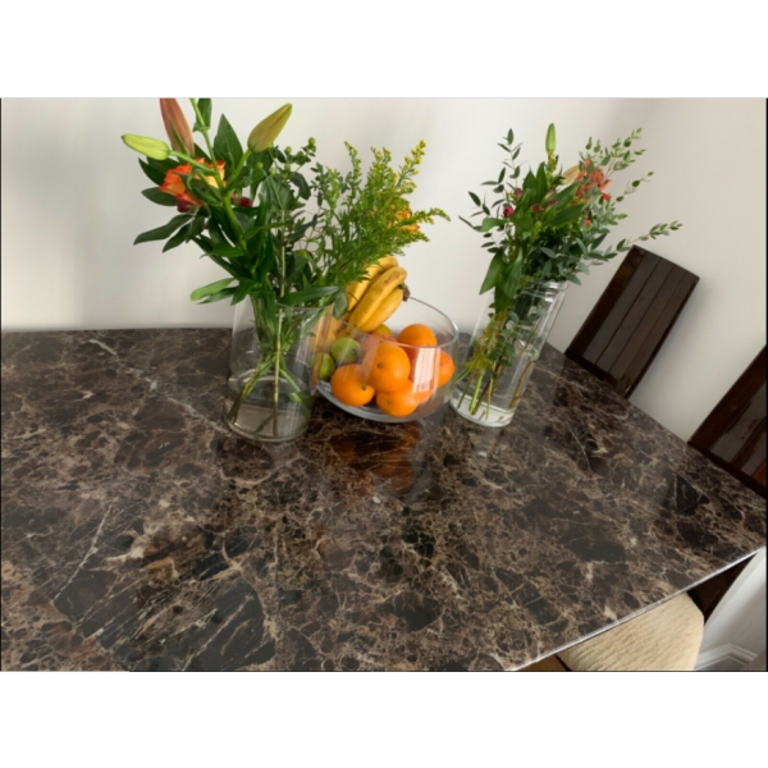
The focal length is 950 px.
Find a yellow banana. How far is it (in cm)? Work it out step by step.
Location: (376, 300)
Endpoints: (356, 327), (400, 266)
Span in the image = √((400 - 356)² + (327 - 266)²) = 75 px
Real span ≈ 13.4 cm
Depth = focal length × real span / span in the image = 950 × 13.4 / 75 = 169.7 cm
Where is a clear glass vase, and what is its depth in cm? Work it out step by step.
Location: (506, 355)
Endpoints: (469, 419), (547, 283)
Span in the image = √((547 - 469)² + (419 - 283)²) = 157 px
Real span ≈ 29.4 cm
Depth = focal length × real span / span in the image = 950 × 29.4 / 157 = 177.9 cm
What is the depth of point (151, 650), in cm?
128.6
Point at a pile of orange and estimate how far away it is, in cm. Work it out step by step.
Location: (394, 371)
Endpoints: (332, 391), (447, 353)
Span in the image = √((447 - 332)² + (391 - 353)²) = 121 px
Real span ≈ 21.2 cm
Depth = focal length × real span / span in the image = 950 × 21.2 / 121 = 166.4 cm
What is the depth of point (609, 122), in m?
2.083
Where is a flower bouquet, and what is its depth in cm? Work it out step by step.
Location: (274, 247)
Endpoints: (208, 99), (305, 426)
Span in the image = √((305 - 208)² + (426 - 99)²) = 341 px
Real span ≈ 53.2 cm
Depth = focal length × real span / span in the image = 950 × 53.2 / 341 = 148.2 cm
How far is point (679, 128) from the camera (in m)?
2.107
